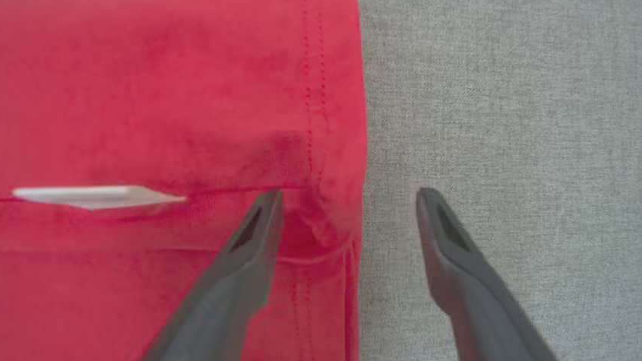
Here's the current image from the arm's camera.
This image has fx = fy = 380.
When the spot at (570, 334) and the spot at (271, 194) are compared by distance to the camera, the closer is the spot at (271, 194).
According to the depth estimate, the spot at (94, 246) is 5 inches from the camera.
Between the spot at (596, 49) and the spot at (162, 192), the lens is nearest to the spot at (162, 192).
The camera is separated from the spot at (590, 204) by 6 inches.
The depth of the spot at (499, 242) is 6 inches.
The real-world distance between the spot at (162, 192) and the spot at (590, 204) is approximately 7 inches.
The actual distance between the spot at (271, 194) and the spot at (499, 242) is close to 4 inches.
